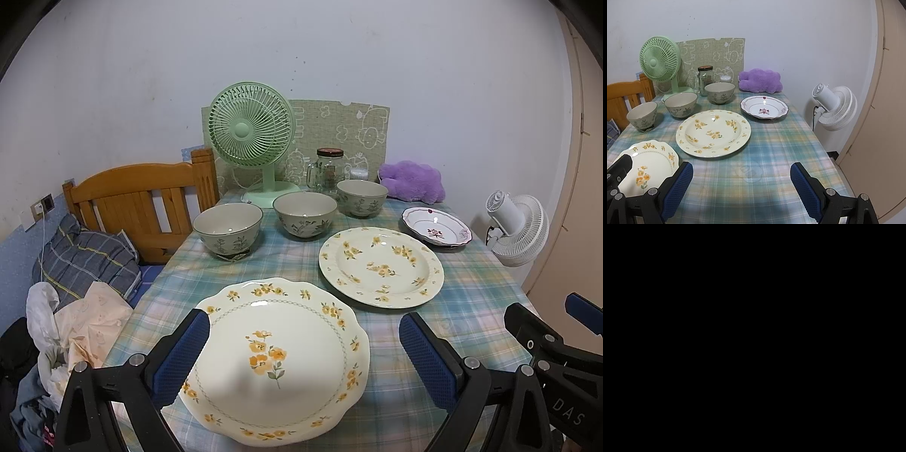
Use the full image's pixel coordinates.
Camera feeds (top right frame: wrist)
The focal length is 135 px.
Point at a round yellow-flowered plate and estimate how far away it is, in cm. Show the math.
Pixel: (713, 133)
Edges: (675, 137), (751, 129)
Size in the image = √((751 - 675)² + (137 - 129)²) = 76 px
Real size ≈ 20.5 cm
Distance from the camera = focal length × real size / size in the image = 135 × 20.5 / 76 = 36.4 cm
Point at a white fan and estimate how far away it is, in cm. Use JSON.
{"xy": [834, 106], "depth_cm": 60.9}
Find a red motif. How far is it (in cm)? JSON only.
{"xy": [764, 108], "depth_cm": 52.1}
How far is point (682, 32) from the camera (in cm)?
53.0
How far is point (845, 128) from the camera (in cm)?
95.6
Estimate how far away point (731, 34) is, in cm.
57.0
